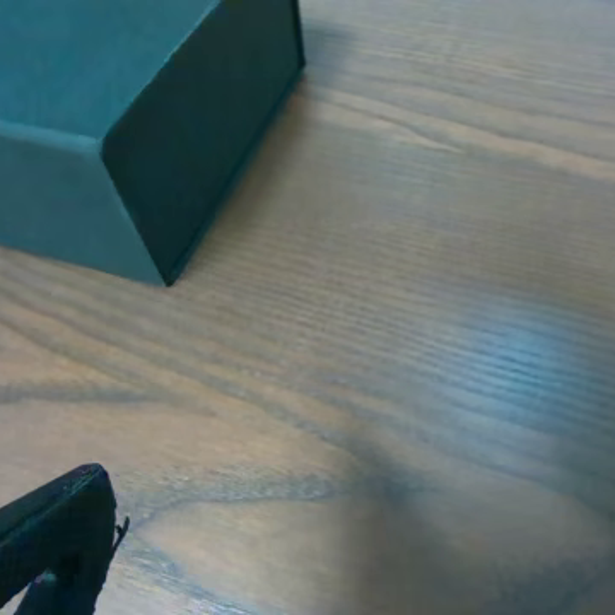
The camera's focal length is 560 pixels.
### After a 2.2 inches push forward along its pointing axis, is the end effector still shy of the container at (x=21, y=120)?
yes

### Teleop check: in the wrist view, should I jog up or down to line up with the container at (x=21, y=120), and how far?
up: 2.0 inches

### Looking at the gripper, is the container at (x=21, y=120) off to its left or its right?
left

